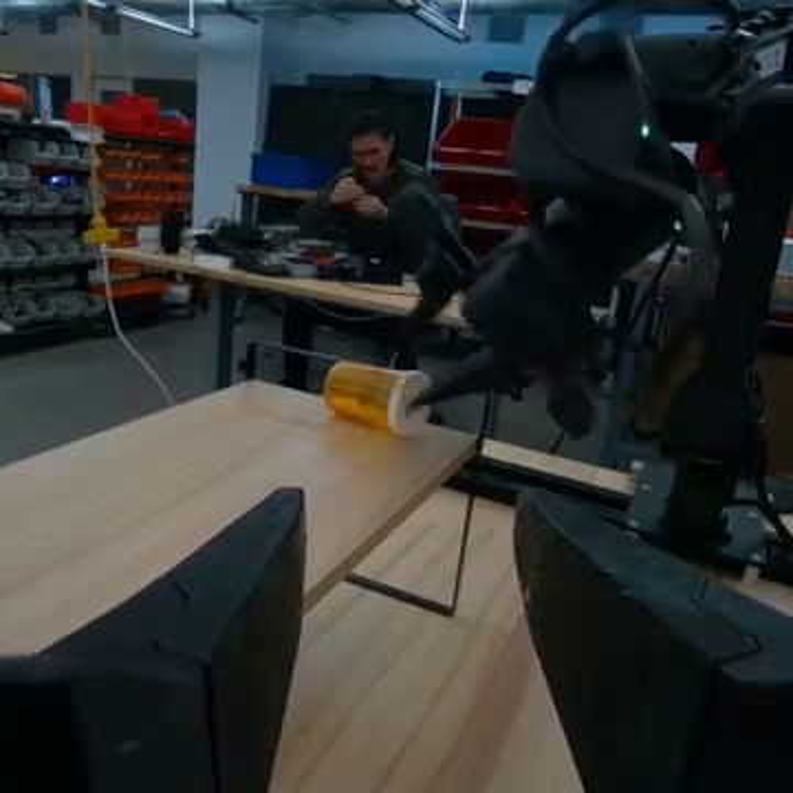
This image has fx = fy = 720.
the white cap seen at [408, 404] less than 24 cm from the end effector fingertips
No
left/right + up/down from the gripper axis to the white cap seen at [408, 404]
Right by 2.4 cm / down by 11.4 cm
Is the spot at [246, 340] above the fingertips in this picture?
Yes
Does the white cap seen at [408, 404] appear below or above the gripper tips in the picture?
Above
